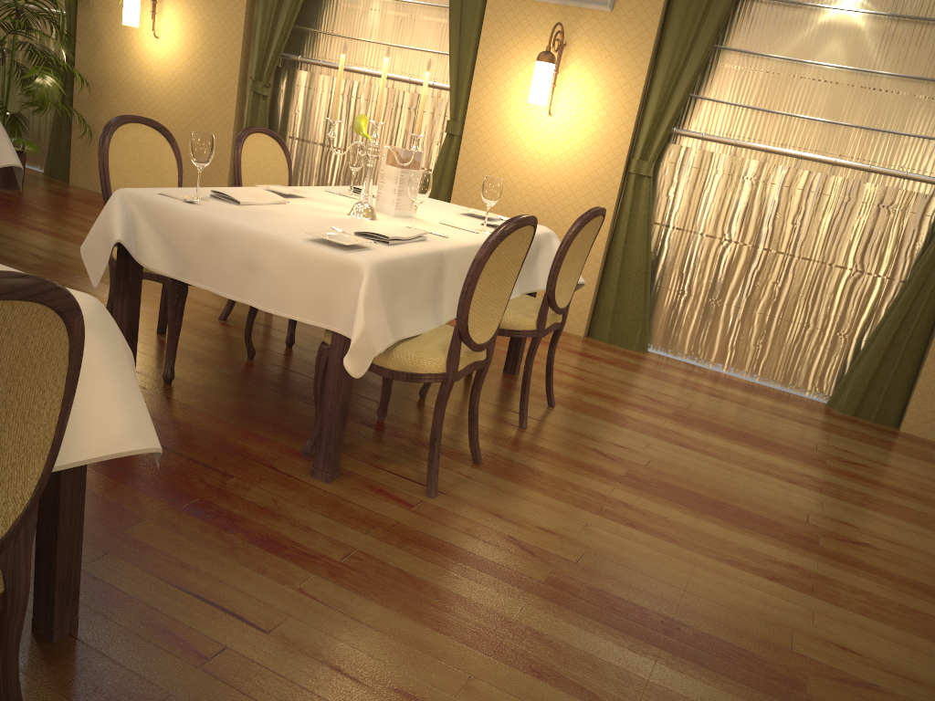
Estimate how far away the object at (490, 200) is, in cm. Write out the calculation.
Opposite edges: (494, 176), (484, 227)
Actual span ≈ 21.6 cm
Span in the image = √((494 - 484)² + (227 - 176)²) = 52 px
Focal length ≈ 810 px
Depth = focal length × actual span / span in the image = 810 × 21.6 / 52 = 336.5 cm
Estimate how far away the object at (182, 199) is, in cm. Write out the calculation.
Opposite edges: (158, 193), (199, 201)
Actual span ≈ 14.2 cm
Span in the image = √((199 - 158)² + (201 - 193)²) = 42 px
Depth = focal length × actual span / span in the image = 810 × 14.2 / 42 = 273.9 cm
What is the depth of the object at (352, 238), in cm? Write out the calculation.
Opposite edges: (331, 226), (374, 243)
Actual span ≈ 15.4 cm
Span in the image = √((374 - 331)² + (243 - 226)²) = 46 px
Depth = focal length × actual span / span in the image = 810 × 15.4 / 46 = 271.2 cm
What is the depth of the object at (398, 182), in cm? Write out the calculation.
Opposite edges: (402, 148), (392, 216)
Actual span ≈ 28.2 cm
Span in the image = √((402 - 392)² + (216 - 148)²) = 69 px
Depth = focal length × actual span / span in the image = 810 × 28.2 / 69 = 331.0 cm
